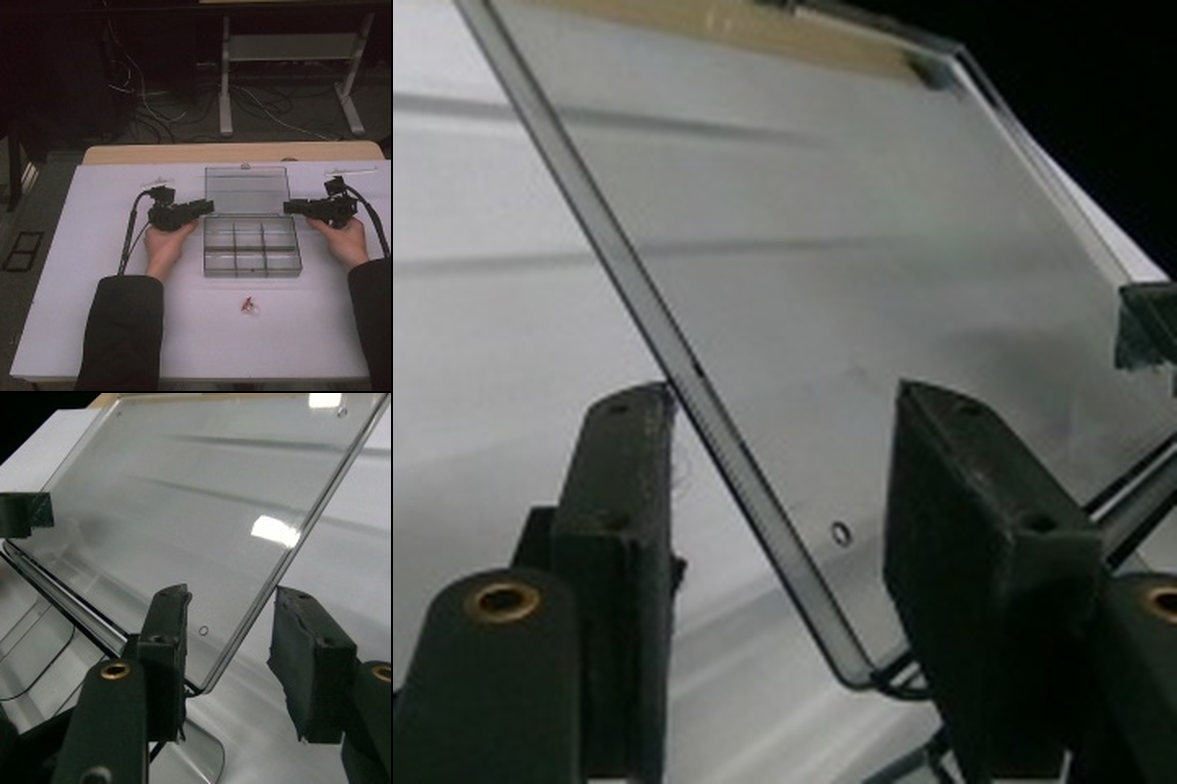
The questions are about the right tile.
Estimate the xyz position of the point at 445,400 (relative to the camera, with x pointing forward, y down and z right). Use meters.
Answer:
(0.143, 0.001, -0.056)

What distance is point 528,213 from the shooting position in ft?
0.626

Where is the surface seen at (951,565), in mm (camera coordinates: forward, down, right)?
(85, 16, 15)

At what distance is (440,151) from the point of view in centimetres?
18.6

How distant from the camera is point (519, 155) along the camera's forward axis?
0.668ft

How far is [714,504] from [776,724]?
4.2 cm

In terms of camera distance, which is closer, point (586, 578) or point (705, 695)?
point (586, 578)

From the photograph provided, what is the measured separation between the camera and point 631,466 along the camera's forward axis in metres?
0.084

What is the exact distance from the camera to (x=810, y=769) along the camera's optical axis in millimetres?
140

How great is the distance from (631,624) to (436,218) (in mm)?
124

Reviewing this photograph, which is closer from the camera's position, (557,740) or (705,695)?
(557,740)

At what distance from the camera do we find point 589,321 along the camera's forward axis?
7.06 inches

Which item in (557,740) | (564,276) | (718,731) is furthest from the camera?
(564,276)

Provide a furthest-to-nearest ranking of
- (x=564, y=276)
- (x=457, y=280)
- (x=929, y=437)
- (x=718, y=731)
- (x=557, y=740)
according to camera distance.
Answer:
(x=564, y=276)
(x=457, y=280)
(x=718, y=731)
(x=929, y=437)
(x=557, y=740)

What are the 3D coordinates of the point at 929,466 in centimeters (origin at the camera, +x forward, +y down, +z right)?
(9.2, 0.7, 1.4)

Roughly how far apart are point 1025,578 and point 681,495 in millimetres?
95

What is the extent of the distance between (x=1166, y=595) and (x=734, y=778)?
0.079m

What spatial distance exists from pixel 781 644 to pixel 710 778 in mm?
30

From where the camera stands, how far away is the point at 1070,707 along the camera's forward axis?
0.076 metres

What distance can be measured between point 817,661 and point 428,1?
189 mm

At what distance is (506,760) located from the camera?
0.168 ft

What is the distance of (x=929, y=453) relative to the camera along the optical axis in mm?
92

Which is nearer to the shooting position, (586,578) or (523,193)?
(586,578)
